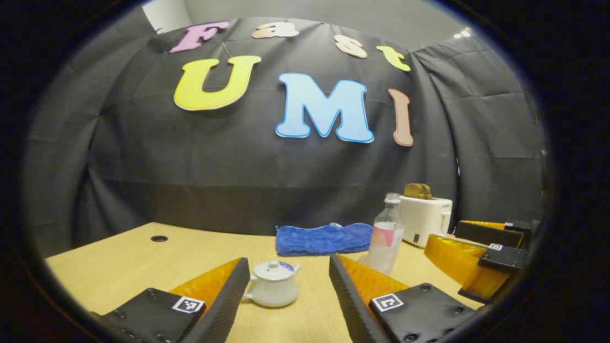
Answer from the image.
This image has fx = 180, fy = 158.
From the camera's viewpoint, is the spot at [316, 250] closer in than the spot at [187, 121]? Yes
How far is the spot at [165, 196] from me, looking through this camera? 50.0 cm
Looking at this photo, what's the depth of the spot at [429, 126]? 77.1 cm
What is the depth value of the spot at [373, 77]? 71.2 cm
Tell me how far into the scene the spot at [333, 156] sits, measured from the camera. 64.1 cm
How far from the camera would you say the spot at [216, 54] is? 57.5 cm
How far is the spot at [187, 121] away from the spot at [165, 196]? 32.9 cm
